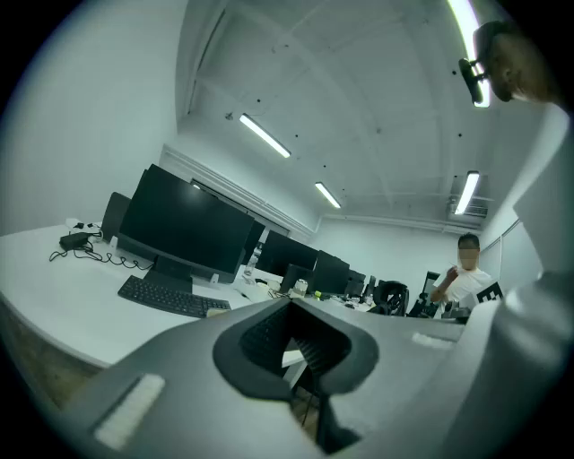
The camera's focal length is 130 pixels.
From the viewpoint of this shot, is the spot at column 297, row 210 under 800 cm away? yes
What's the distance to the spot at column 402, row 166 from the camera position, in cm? approx. 206.8 cm
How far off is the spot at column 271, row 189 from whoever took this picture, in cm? approx. 367.8 cm
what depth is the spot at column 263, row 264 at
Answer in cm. approx. 111.0 cm
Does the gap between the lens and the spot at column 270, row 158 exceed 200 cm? yes
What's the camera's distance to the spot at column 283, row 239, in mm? approx. 1191 mm
